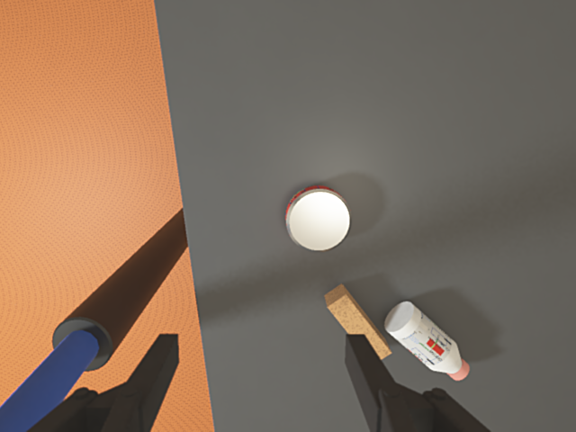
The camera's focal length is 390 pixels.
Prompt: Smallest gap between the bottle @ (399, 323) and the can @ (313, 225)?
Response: 5.3 inches

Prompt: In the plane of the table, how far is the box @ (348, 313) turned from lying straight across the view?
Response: 53 degrees

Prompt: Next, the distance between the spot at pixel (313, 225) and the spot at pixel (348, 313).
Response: 5.2 inches

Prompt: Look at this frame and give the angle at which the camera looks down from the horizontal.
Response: 76 degrees

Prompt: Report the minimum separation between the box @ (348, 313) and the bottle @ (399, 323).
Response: 0.5 inches

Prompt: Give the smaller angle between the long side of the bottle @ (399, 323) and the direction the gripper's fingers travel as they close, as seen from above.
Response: 42 degrees

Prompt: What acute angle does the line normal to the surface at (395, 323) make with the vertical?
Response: 90 degrees

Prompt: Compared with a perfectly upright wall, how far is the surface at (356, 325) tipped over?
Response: 90 degrees

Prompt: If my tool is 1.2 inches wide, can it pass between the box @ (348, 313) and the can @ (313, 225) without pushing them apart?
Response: Yep

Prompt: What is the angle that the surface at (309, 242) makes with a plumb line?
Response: 89 degrees

